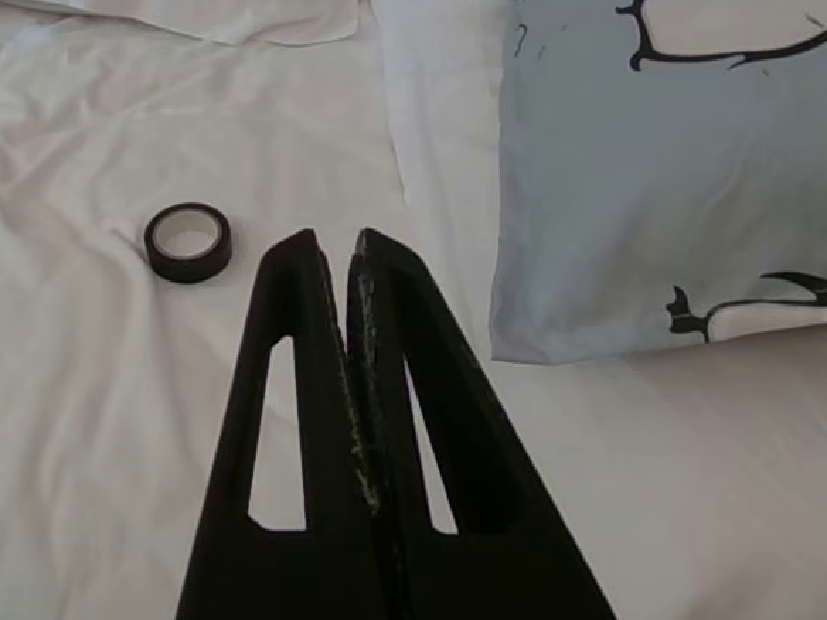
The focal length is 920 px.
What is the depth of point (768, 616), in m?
0.331
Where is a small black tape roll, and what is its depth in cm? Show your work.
Pixel: (184, 218)
Opposite edges: (144, 247), (230, 238)
Apparent size = √((230 − 144)² + (247 − 238)²) = 86 px
Actual size ≈ 5.4 cm
Depth = focal length × actual size ÷ apparent size = 920 × 5.4 ÷ 86 = 57.8 cm
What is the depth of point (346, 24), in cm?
80.8
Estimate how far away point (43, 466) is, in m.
0.463
